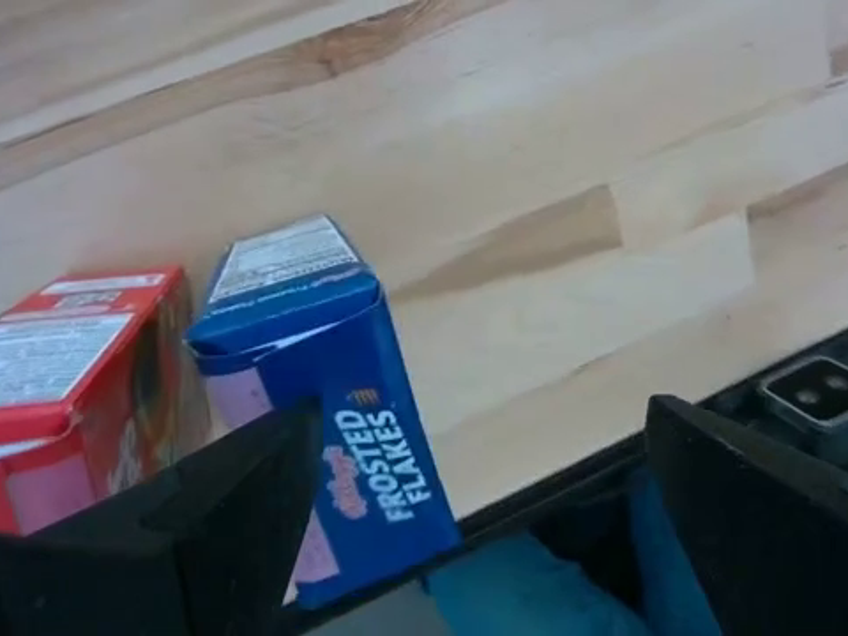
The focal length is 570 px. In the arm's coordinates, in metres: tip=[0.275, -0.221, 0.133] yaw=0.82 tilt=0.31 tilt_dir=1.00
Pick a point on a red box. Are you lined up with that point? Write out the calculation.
Red box: at (57, 407)
Spot straight below the gripper: (360, 273)
Offset right in the image ≈ -0.080 m
Offset up in the image ≈ 0.003 m
Image right, in the arm's axes = (cos(yaw), sin(yaw)) = (cos(0.82), sin(0.82)) = (0.682, 0.731)
Image up, in the arm's axes = (-sin(yaw), cos(yaw)) = (-0.731, 0.682)
Move = offset right · image right + offset up · image up = -0.080 · (0.682, 0.731) + 0.003 · (-0.731, 0.682) = (-0.057, -0.056) m
Target = tip + move = (0.275, -0.221) + (-0.057, -0.056) = (0.218, -0.277) m
Distance to move = √((-0.057)² + (-0.056)²) = 0.080 m
Lined up (within 0.02 m)? 0.080 ≥ 0.02, so no
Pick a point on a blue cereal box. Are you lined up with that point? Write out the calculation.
Blue cereal box: at (292, 338)
Spot straight below the gripper: (360, 273)
Offset right in the image ≈ -0.034 m
Offset up in the image ≈ 0.015 m, after correcting for the viewing angle (in raw pixels, the point is below the landing spot)
Image right, in the arm's axes = (cos(yaw), sin(yaw)) = (cos(0.82), sin(0.82)) = (0.682, 0.731)
Image up, in the arm's axes = (-sin(yaw), cos(yaw)) = (-0.731, 0.682)
Move = offset right · image right + offset up · image up = -0.034 · (0.682, 0.731) + 0.015 · (-0.731, 0.682) = (-0.034, -0.015) m
Target = tip + move = (0.275, -0.221) + (-0.034, -0.015) = (0.241, -0.236) m
Distance to move = √((-0.034)² + (-0.015)²) = 0.037 m
Lined up (within 0.02 m)? 0.037 ≥ 0.02, so no
